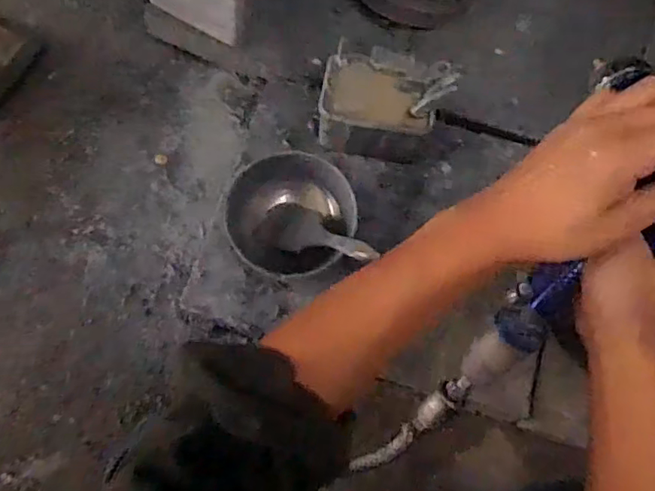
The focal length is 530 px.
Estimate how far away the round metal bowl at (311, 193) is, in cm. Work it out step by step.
Edge pixels: (223, 215), (358, 215)
Physical size ≈ 18.2 cm
Apparent size = 358 − 223 = 135 px
Distance = focal length × physical size / apparent size = 530 × 18.2 / 135 = 71.5 cm
